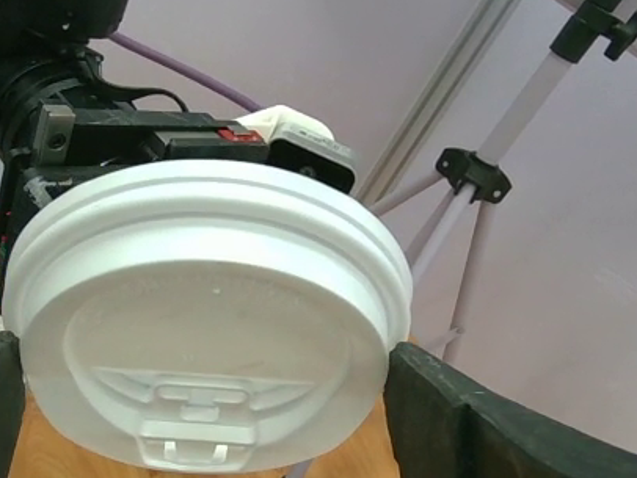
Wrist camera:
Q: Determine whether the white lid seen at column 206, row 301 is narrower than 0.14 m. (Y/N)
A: Y.
